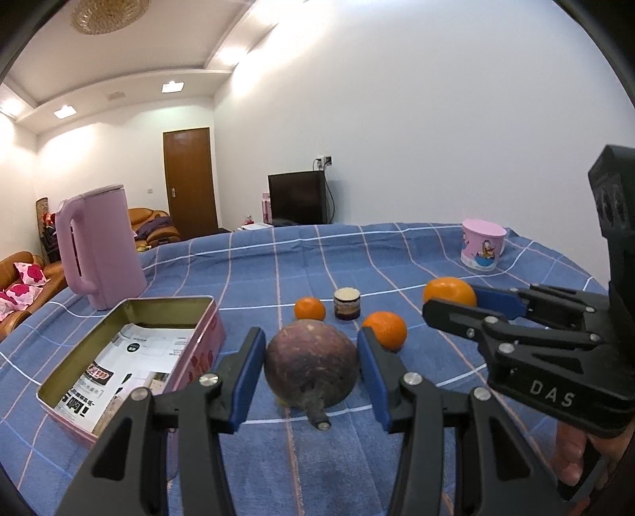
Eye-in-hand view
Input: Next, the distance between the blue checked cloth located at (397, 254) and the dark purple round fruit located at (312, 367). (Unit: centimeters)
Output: roughly 41.4 centimeters
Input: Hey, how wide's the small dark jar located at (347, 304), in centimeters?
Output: Around 3.2 centimeters across.
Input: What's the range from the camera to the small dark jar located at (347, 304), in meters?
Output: The small dark jar located at (347, 304) sits about 0.285 meters away.
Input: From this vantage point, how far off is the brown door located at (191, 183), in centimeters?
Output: 377.0 centimeters, roughly.
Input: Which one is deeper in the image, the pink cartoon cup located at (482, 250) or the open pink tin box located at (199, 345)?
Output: Farther: the pink cartoon cup
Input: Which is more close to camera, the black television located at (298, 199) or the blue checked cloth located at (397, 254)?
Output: That would be the blue checked cloth.
